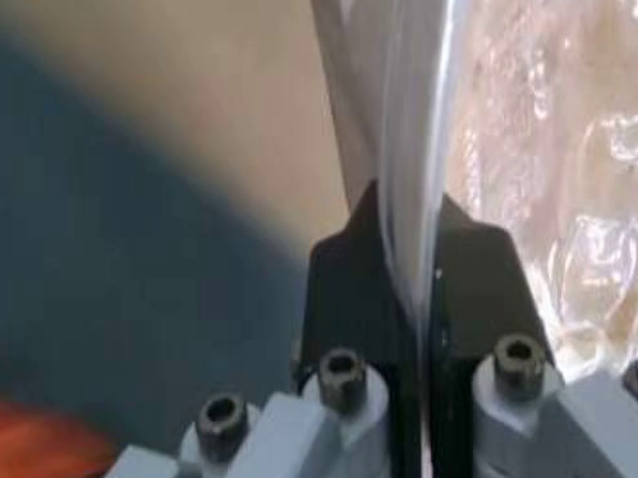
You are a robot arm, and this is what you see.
Of pixel 118,428 and pixel 102,60, the one nearer the lens is pixel 118,428.
Pixel 91,207 appears at a camera distance of twenty-three centimetres.
Of pixel 72,277 and pixel 312,68, the more distant from the viewpoint is pixel 312,68.
Pixel 72,277 lies at a distance from pixel 118,428 of about four centimetres.
Of pixel 33,302 and pixel 168,131, the more remote from the camera is pixel 168,131.
Pixel 312,68 and pixel 102,60 are thirteen centimetres apart.
